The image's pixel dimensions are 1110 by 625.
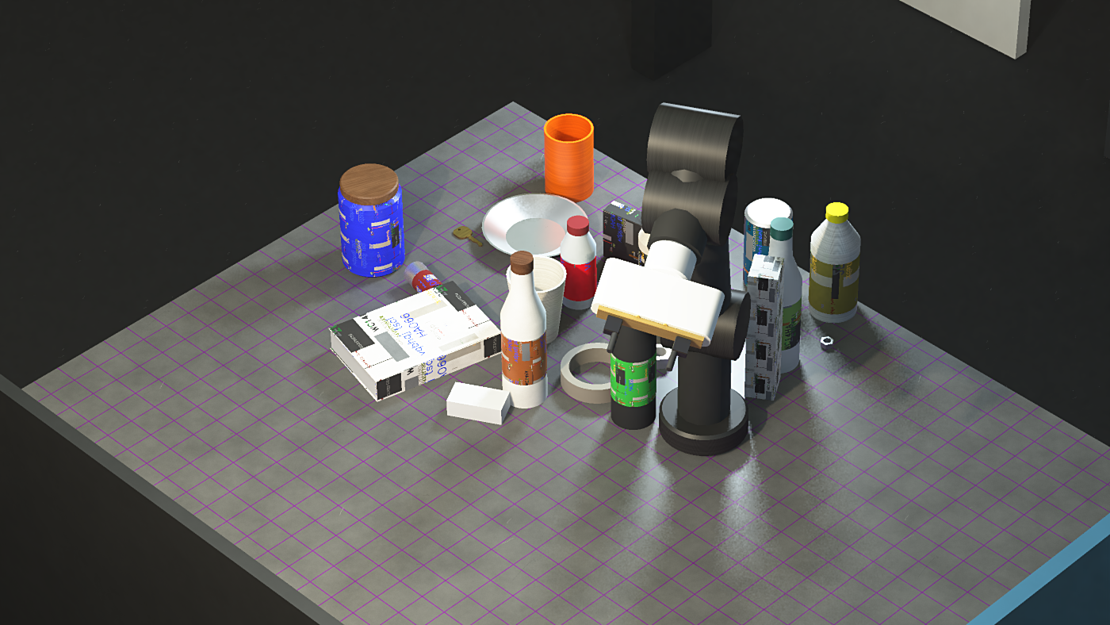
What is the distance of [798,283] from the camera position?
4.54 metres

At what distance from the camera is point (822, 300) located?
4685mm

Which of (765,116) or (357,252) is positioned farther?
(765,116)

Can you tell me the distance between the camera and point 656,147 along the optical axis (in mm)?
4137

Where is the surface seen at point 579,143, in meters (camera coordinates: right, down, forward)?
(0.035, -0.239, 4.861)

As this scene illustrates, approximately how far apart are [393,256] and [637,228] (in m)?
0.34

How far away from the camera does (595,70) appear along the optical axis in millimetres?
6328

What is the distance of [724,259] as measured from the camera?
430.3 centimetres

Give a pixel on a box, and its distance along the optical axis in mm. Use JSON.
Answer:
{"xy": [764, 327], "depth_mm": 4504}

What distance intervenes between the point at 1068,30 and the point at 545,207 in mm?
1837

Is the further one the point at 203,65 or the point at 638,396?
the point at 203,65

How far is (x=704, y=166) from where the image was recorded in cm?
412.9

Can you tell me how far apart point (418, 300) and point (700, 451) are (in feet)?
1.56

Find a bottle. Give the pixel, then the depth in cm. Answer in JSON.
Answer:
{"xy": [633, 379], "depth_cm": 448.2}

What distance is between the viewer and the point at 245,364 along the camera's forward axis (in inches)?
183.18

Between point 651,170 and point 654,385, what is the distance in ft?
1.45

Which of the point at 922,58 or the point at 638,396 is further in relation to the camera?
the point at 922,58

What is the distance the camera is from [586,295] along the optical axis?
472.2 cm

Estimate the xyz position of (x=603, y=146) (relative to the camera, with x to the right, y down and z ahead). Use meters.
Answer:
(0.087, -0.297, 6.146)
